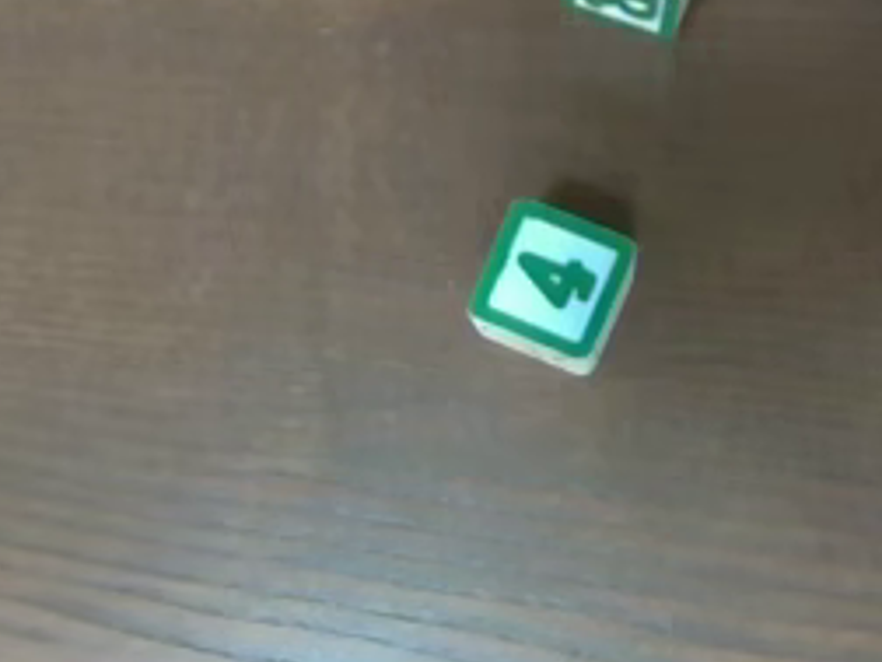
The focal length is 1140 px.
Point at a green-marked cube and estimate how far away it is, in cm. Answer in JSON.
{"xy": [561, 264], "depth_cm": 25.2}
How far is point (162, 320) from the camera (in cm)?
29.5
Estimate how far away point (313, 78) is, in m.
0.293
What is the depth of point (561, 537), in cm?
27.9
